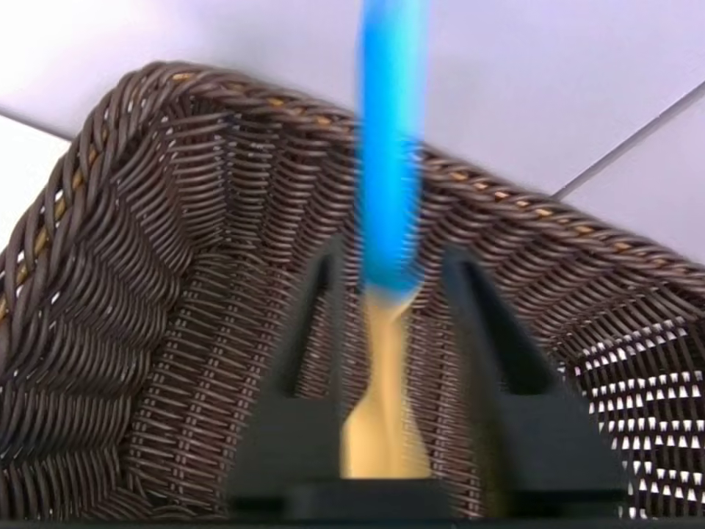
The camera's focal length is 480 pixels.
<question>Determine whether the basket @ <105, 294> is positioned at a distance of less than 0.4 m from the camera. Answer yes or no.</question>
<answer>yes</answer>
<question>What's the distance from my viewpoint to pixel <33, 92>? I need it in metres. A rough figure will do.</question>
<answer>0.24 m.</answer>
<question>How long would a straight line from pixel <255, 168> to the basket @ <105, 294> be? I need it in metres. A rough figure will do.</question>
<answer>About 0.08 m, straight-line.</answer>
<question>Which is nearer to us in this shot, pixel <654, 145> or pixel <269, 256>?</question>
<answer>Pixel <654, 145> is closer.</answer>
